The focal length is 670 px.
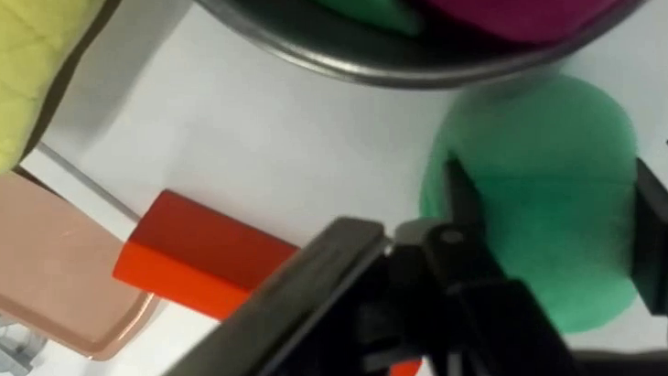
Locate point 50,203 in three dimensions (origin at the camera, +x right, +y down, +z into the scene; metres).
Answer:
(-0.251, 0.012, 0.652)

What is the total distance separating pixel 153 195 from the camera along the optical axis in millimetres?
218

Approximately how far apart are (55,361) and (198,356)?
2.405 feet

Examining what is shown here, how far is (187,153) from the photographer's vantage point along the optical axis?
21.0 centimetres

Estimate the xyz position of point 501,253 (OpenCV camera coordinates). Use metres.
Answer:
(0.038, 0.015, 0.151)

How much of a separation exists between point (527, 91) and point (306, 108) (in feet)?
0.213

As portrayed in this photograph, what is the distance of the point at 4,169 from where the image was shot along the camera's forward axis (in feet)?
0.595

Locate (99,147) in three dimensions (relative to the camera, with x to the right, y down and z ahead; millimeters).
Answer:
(-69, -13, 213)

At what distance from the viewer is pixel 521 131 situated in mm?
157

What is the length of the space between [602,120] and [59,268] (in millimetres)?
624

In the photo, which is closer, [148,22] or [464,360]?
[464,360]

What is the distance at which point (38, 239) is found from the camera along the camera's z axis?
67.1cm

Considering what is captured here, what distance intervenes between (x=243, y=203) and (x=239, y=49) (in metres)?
0.049

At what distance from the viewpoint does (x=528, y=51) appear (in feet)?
0.425

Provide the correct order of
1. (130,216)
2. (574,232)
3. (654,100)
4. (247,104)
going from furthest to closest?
(130,216)
(247,104)
(654,100)
(574,232)

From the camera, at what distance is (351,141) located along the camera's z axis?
0.200 m

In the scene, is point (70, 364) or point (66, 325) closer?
point (66, 325)

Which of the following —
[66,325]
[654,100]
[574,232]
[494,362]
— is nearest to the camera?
[494,362]

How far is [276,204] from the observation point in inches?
8.38

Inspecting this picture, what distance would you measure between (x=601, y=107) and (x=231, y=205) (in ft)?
0.378

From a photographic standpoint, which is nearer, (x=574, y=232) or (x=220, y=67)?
(x=574, y=232)

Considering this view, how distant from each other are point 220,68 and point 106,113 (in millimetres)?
38

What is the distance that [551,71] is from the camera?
176 mm
